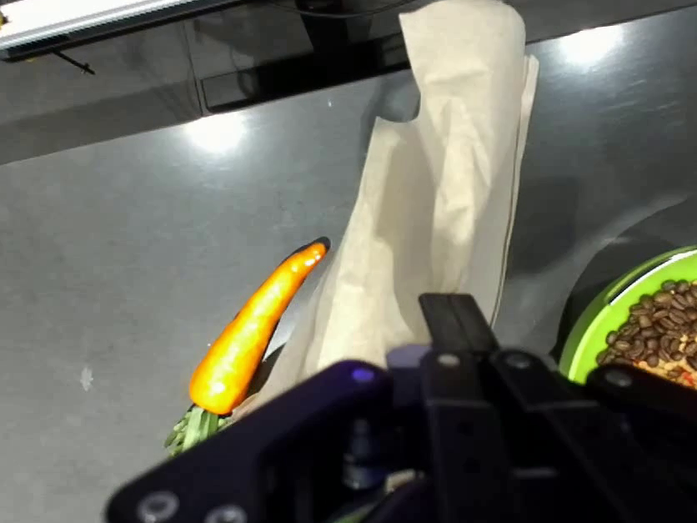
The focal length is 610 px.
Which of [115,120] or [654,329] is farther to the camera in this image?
[115,120]

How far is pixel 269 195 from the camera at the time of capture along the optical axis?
44.2 centimetres

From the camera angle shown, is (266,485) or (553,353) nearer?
(266,485)

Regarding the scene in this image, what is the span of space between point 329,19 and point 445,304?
0.853 meters

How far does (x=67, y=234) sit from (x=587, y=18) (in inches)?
44.95

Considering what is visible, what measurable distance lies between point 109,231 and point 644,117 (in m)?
0.388

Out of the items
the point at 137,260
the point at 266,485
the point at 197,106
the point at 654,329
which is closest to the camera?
the point at 266,485

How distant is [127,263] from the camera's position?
455 millimetres

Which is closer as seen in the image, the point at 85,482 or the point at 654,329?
the point at 654,329

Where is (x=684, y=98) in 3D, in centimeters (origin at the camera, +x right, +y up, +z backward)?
(22.4, 10.9, -41.3)

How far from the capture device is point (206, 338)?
45.1 cm

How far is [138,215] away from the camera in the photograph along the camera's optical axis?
45.4cm

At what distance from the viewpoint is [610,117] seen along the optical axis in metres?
0.418

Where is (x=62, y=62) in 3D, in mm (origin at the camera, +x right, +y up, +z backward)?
(-640, 447, -1374)

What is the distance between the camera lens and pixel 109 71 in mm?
1362

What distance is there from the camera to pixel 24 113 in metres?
1.389

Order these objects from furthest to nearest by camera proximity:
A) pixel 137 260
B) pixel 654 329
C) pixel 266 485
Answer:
pixel 137 260 > pixel 654 329 > pixel 266 485

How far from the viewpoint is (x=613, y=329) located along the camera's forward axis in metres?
0.412

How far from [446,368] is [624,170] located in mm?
348

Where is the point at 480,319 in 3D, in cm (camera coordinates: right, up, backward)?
(3.3, -1.4, -15.1)

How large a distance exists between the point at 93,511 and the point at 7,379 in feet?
0.402

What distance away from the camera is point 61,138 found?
138.0cm

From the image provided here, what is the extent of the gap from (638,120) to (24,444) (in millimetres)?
508
